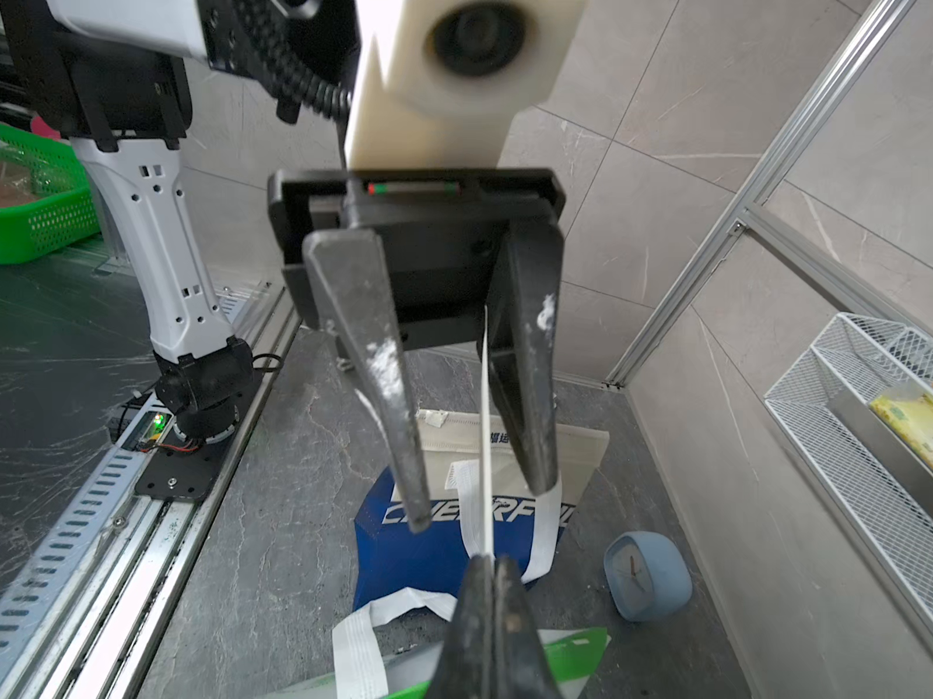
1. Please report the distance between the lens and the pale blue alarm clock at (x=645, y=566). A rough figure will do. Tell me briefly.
The pale blue alarm clock at (x=645, y=566) lies at roughly 50 centimeters from the camera.
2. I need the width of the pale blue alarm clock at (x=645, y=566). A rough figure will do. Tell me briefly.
The real-world width of the pale blue alarm clock at (x=645, y=566) is close to 11 centimeters.
